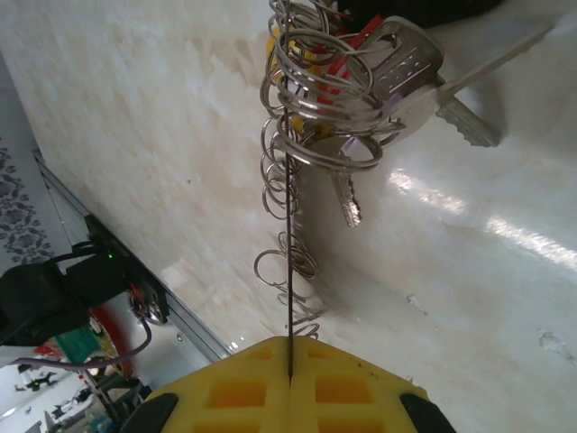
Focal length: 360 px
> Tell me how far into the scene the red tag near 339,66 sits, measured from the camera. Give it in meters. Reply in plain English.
Maybe 0.111 m.
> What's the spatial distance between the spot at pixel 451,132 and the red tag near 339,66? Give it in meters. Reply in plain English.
Around 0.044 m, point to point.
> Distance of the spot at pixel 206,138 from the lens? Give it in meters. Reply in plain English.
Maybe 0.222 m.
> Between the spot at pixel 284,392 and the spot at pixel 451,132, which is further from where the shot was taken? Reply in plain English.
The spot at pixel 451,132 lies farther out.
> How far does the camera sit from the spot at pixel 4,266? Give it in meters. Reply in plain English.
0.671 m from the camera.
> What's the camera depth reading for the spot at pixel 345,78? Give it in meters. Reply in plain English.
0.108 m, roughly.
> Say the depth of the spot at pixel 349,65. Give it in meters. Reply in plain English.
It's 0.105 m away.
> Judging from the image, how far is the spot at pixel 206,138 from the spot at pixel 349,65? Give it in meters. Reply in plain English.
roughly 0.136 m
